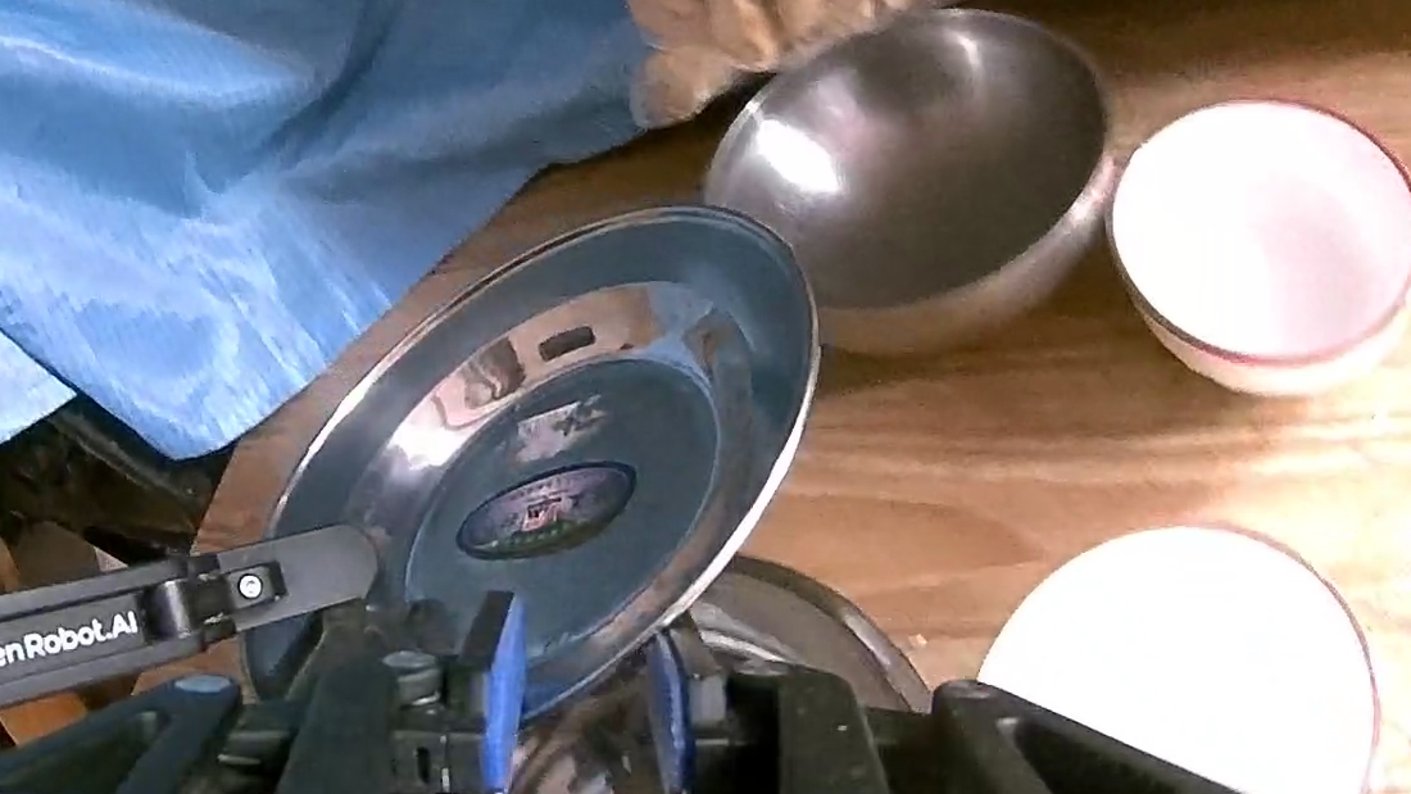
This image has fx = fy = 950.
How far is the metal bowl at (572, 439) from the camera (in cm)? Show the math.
Physical span ≈ 10.1 cm
Edge pixels: (441, 613), (726, 212)
Span in pixels = √((726 - 441)² + (613 - 212)²) = 492 px
Distance from the camera = focal length × physical span / span in pixels = 950 × 10.1 / 492 = 19.5 cm
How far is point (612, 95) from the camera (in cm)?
34.7
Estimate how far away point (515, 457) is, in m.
0.208
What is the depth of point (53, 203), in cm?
37.7
